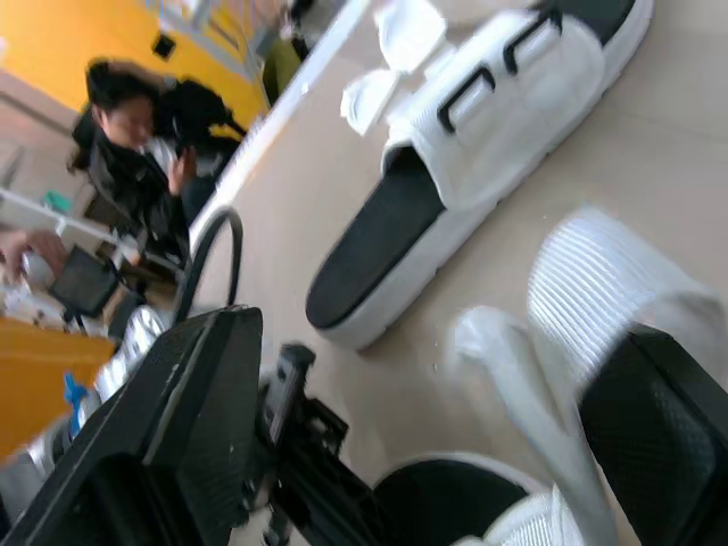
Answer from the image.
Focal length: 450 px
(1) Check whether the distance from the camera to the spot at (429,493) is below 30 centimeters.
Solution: Yep
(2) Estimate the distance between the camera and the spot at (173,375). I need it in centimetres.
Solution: Depth: 6.5 centimeters.
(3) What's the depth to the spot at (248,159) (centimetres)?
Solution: Roughly 70.9 centimeters.
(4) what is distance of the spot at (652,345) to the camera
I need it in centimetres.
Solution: The spot at (652,345) sits about 7.1 centimeters away.
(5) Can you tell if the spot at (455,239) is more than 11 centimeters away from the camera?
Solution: Yep
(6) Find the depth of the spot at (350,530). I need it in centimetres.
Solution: I'd estimate 16.9 centimeters.
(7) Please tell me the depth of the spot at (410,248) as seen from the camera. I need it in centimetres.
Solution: Maybe 24.3 centimeters.
